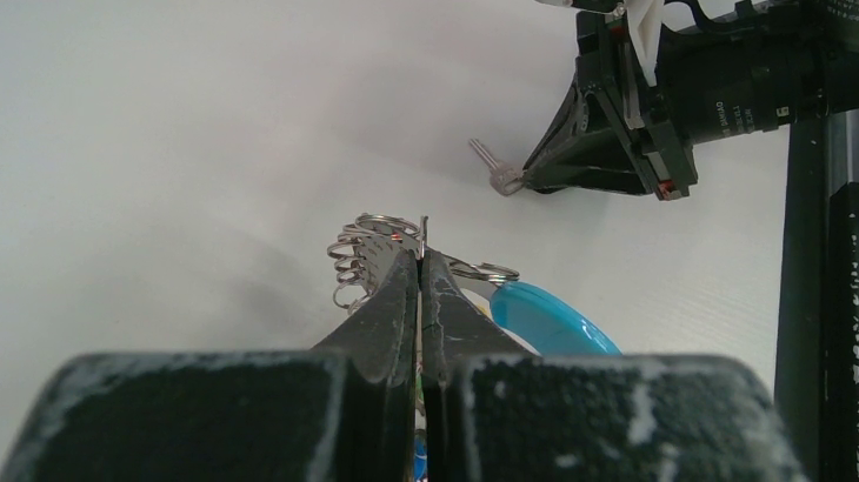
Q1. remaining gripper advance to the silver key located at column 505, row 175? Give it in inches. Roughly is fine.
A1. 6 inches

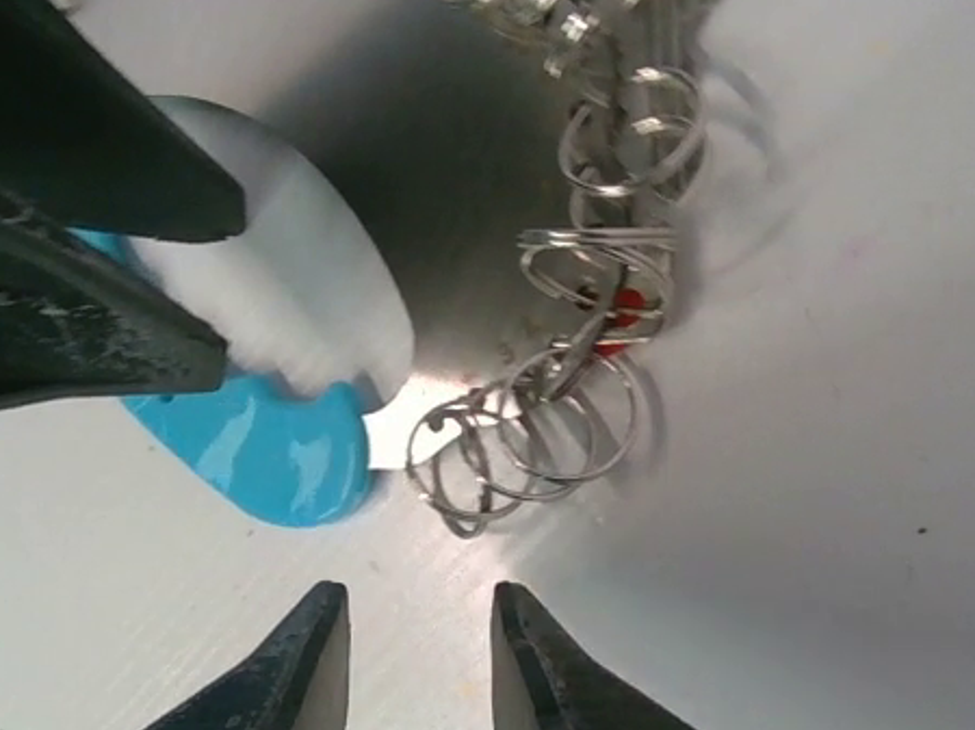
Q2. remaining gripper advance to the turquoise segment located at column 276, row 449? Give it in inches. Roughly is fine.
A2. 2 inches

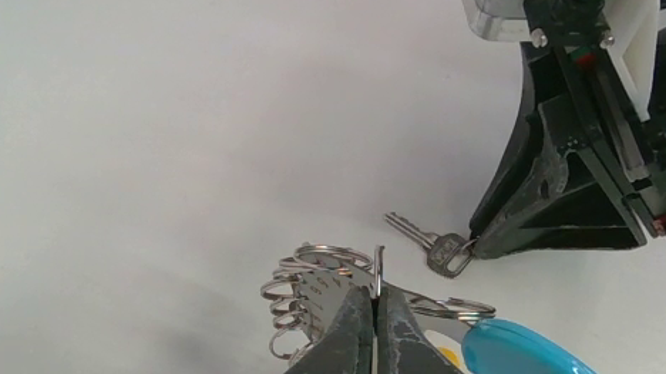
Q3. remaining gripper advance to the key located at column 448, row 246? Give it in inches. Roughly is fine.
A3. 5 inches

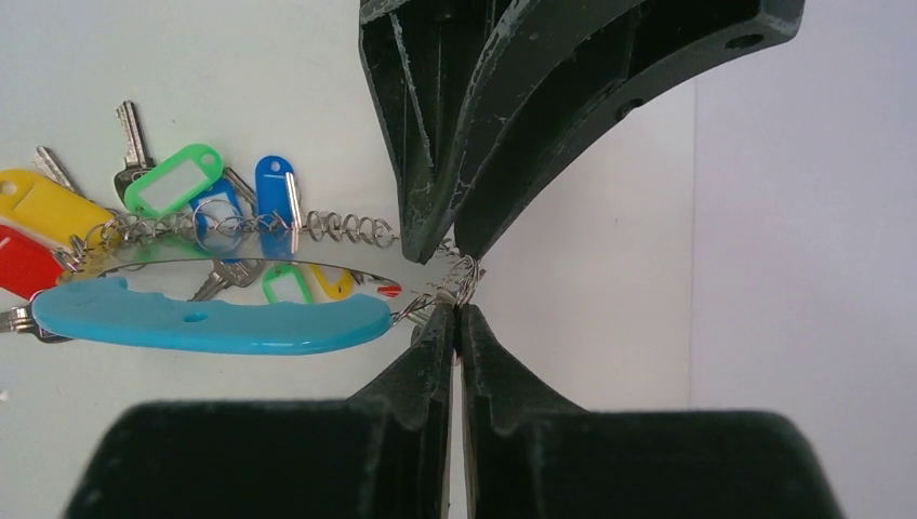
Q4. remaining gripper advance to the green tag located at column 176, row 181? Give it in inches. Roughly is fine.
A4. 4 inches

